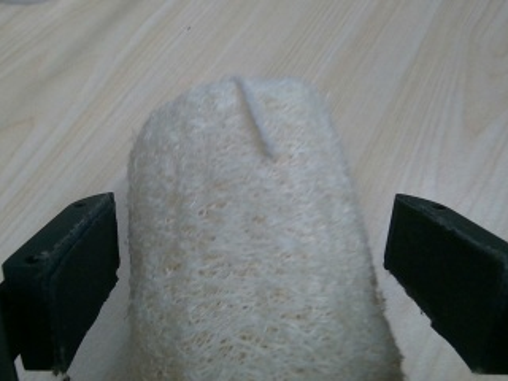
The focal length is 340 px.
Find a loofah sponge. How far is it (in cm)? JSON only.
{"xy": [256, 307], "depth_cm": 6.5}
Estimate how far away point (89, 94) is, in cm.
15.6
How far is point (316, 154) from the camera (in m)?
0.080
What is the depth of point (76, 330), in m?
0.071
